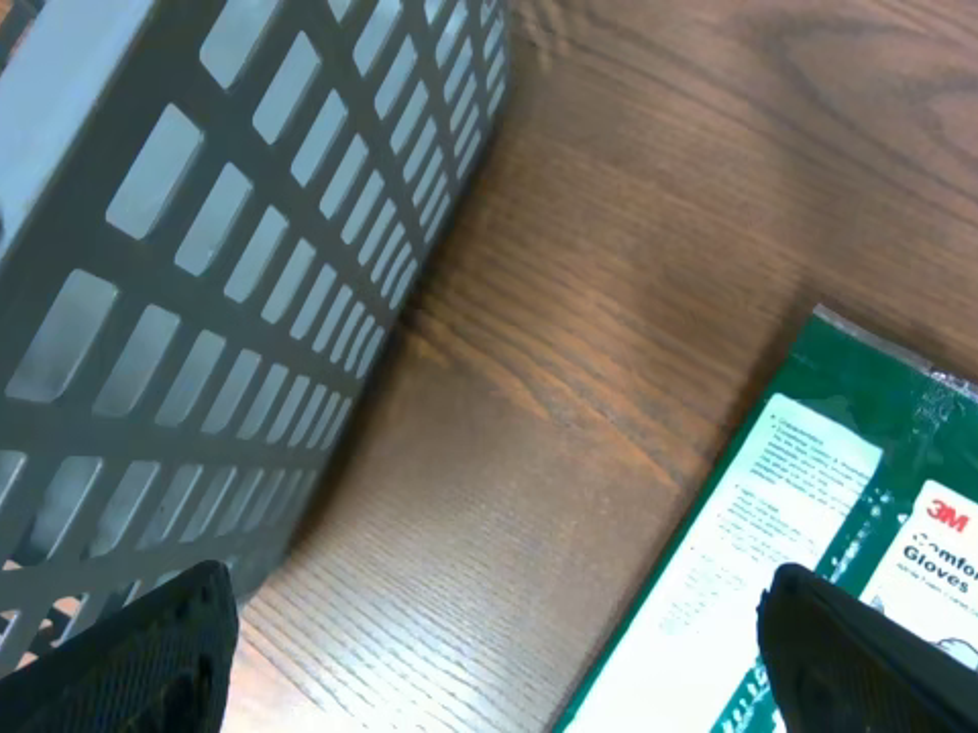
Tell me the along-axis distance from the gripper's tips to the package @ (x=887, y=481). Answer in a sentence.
The forward distance from the fingertips along the gripper's axis to the package @ (x=887, y=481) is 15.9 centimeters.
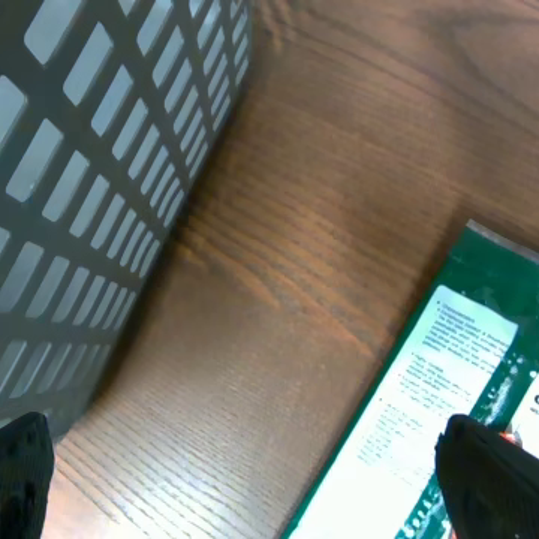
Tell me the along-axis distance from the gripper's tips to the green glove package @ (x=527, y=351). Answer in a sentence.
The forward distance from the fingertips along the gripper's axis to the green glove package @ (x=527, y=351) is 16.1 centimeters.
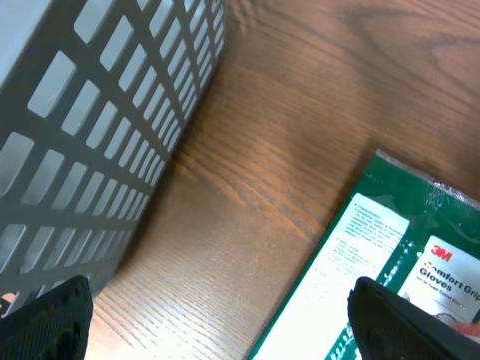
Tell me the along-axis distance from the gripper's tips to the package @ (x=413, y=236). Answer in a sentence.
The forward distance from the fingertips along the gripper's axis to the package @ (x=413, y=236) is 15.9 centimeters.
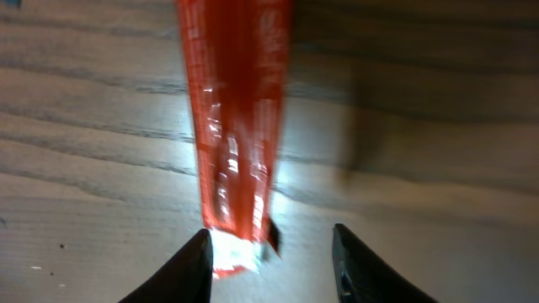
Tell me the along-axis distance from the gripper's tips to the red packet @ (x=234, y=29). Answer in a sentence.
The forward distance from the fingertips along the gripper's axis to the red packet @ (x=234, y=29) is 1.2 centimeters.
